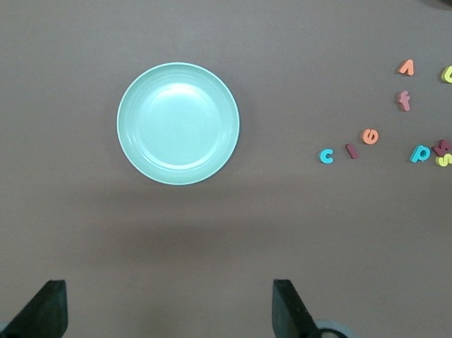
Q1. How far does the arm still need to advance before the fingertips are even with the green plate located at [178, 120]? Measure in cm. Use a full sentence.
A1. The forward offset of the green plate located at [178, 120] from the gripper's fingertips along the gripper's pointing direction is 42.6 centimetres.

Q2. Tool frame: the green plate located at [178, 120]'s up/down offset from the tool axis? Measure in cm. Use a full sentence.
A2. The vertical component of the green plate located at [178, 120]'s offset from the gripper axis, in the wrist image, is 8.5 centimetres up.

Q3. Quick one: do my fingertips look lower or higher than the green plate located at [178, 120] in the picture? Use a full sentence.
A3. In the picture, the fingertips appear lower than the green plate located at [178, 120].

